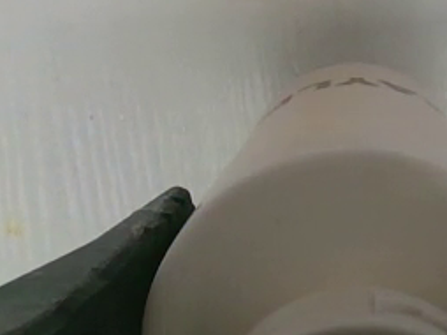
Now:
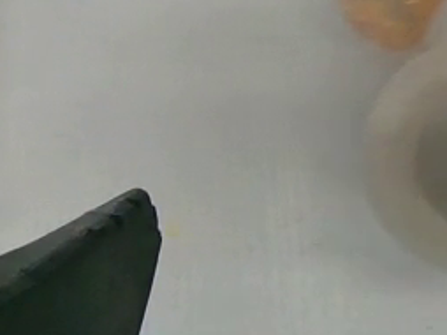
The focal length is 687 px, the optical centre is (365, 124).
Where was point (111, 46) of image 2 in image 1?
out of view
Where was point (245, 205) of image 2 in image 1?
[98, 195]
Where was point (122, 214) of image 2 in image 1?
on the gripper
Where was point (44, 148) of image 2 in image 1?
out of view
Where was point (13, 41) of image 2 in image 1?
out of view
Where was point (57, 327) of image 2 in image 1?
on the gripper
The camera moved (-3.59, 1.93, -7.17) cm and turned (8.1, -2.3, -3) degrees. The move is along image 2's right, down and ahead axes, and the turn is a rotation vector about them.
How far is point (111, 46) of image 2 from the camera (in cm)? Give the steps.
In image 1: out of view, so can't triangulate
Estimated depth: about 33.7 cm
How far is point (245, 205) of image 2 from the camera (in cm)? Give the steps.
In image 1: (98, 195)
Lens distortion: small
Without the rotation = (98, 195) rotated by (-8.1, 2.3, 3) degrees = (118, 280)
Disparity in x = 118 - 245 = -127 px
Pixels from centre = 118 - 365 = -247 px
Depth = (focal length * move right - pixels from centre * move ahead) / disparity = (687 * (-3.59) - (-247) * (-7.17)) / (-127) = (-2466.33 - 1770.99) / (-127) = -4237.32 / (-127) = 33.4 cm
